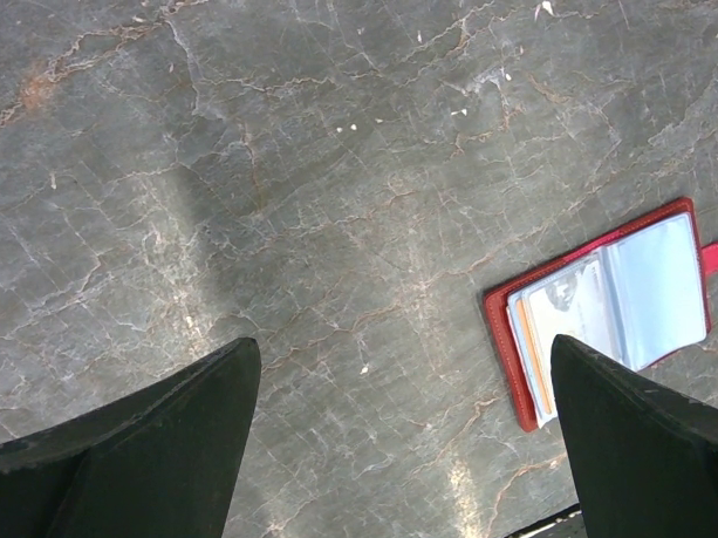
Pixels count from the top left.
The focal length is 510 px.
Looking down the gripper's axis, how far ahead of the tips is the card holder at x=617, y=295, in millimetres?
117 millimetres in the pointing direction.
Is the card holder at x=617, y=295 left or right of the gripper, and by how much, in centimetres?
14 centimetres right or so.
